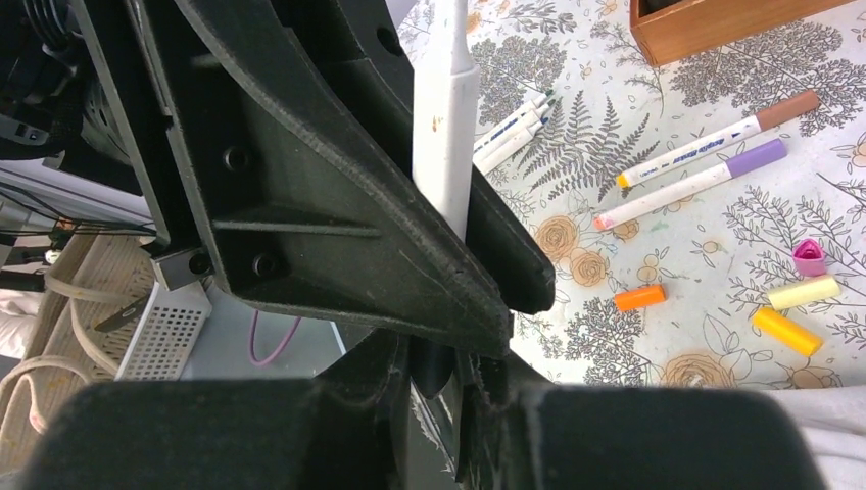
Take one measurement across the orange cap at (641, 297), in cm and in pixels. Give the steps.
True size ≈ 3.1 cm
Edges: (616, 304), (664, 291)
Size in the image = √((664 - 616)² + (304 - 291)²) = 50 px
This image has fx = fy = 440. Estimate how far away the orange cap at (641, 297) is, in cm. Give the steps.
Depth = focal length · true size / size in the image = 440 · 3.1 / 50 = 27.3 cm
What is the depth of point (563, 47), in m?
0.424
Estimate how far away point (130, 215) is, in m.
0.649
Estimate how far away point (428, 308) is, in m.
0.095
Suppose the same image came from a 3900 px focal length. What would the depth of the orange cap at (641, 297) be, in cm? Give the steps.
Depth = focal length · true size / size in the image = 3900 · 3.1 / 50 = 241.8 cm
